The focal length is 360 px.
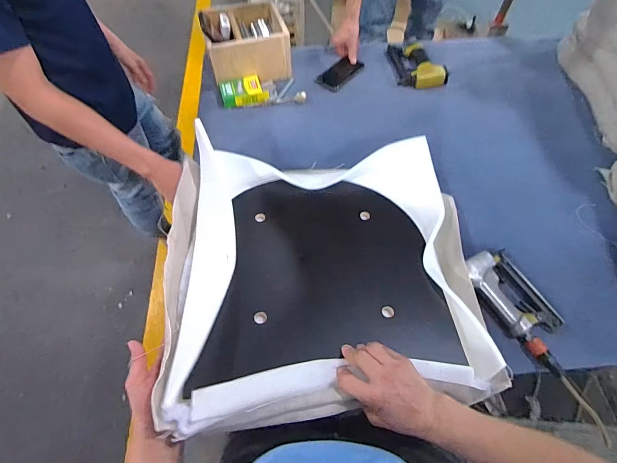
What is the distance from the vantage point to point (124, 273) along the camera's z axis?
1.591 m

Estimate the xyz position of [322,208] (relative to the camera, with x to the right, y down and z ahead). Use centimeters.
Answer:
(2.9, -5.0, 77.1)

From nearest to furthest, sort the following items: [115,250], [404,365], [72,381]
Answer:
1. [404,365]
2. [72,381]
3. [115,250]

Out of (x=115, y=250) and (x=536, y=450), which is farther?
(x=115, y=250)

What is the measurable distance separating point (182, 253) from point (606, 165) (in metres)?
1.032

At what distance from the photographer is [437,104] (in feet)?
3.293

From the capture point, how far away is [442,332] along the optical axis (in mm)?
600

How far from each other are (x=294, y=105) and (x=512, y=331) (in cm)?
76.9

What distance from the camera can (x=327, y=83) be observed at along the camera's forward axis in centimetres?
104.7

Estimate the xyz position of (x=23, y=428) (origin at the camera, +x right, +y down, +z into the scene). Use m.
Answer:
(-1.065, 0.736, 1.330)

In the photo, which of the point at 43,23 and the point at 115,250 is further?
the point at 115,250

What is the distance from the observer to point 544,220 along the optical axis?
0.830 m

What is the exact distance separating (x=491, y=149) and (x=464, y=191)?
16.7 centimetres

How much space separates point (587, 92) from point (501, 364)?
3.099ft

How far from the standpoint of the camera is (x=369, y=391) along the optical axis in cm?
48.8

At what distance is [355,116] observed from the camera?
3.178ft

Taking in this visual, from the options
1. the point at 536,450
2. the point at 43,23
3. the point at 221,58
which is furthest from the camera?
the point at 221,58

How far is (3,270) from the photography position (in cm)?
163.3

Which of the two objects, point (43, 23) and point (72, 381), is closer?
point (43, 23)

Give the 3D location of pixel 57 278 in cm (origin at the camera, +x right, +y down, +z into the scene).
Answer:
(-113.1, 21.2, 160.2)

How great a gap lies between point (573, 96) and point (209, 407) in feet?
4.132

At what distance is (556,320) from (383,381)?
431 millimetres

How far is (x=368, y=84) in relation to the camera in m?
1.040
